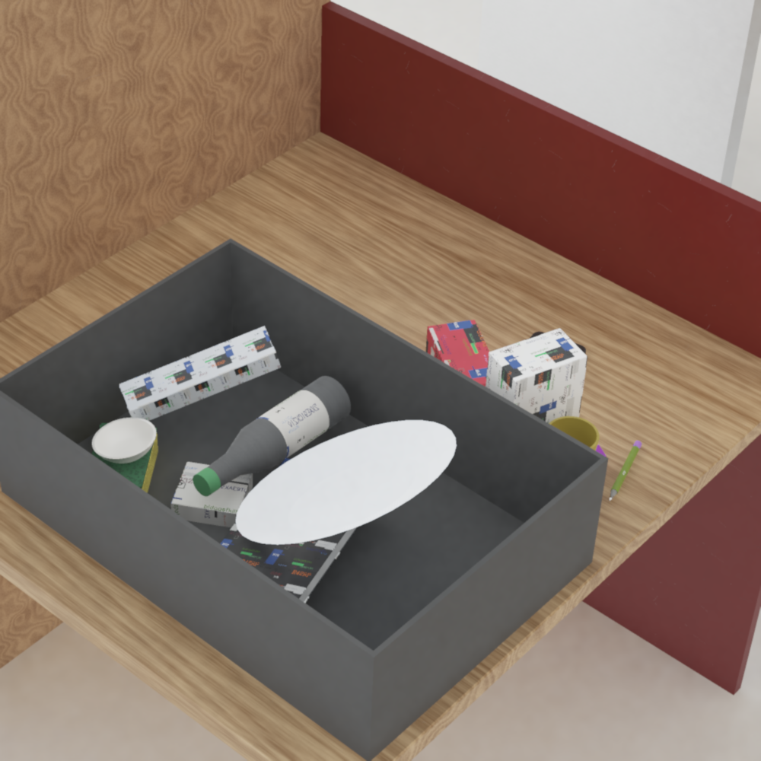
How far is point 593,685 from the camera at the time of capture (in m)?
2.881

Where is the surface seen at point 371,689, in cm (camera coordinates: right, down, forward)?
(-0.9, 31.5, 188.3)

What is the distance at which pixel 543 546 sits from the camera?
2.056 meters

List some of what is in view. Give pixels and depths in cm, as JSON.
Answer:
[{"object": "pen", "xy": [625, 469], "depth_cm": 230.5}, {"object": "plate", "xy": [345, 482], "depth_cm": 207.0}]

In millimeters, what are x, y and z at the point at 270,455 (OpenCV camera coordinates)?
(-132, 90, 2215)

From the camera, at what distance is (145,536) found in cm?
205.5

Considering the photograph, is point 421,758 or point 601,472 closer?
point 601,472

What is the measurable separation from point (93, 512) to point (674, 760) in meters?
1.102

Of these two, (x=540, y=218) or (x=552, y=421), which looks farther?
(x=540, y=218)

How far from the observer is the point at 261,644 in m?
1.996

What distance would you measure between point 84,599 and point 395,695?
411 mm

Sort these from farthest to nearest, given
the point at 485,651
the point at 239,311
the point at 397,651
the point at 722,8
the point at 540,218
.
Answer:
the point at 722,8, the point at 540,218, the point at 239,311, the point at 485,651, the point at 397,651

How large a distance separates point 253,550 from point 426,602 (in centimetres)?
21.0

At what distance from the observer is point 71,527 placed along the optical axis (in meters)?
2.170

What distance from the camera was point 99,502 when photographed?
6.858 feet

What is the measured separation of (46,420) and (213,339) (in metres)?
0.287

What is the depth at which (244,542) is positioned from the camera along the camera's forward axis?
7.076 ft

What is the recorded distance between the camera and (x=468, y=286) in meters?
2.590
